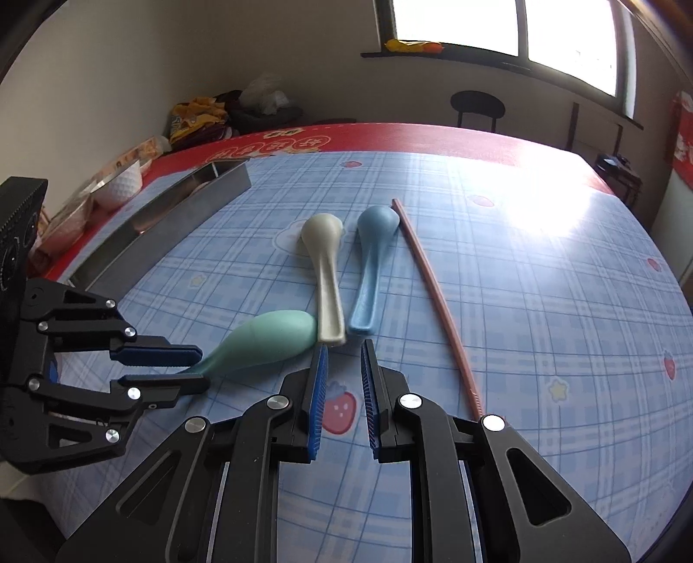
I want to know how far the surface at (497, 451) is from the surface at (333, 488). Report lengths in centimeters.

8.5 cm.

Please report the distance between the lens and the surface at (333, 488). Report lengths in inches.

4.0 in.

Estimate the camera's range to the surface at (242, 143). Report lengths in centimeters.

53.0 cm.

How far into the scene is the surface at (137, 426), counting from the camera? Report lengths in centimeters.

12.4 cm.

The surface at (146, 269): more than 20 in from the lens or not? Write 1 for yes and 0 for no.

0

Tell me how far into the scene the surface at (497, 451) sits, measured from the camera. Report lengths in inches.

2.0 in.

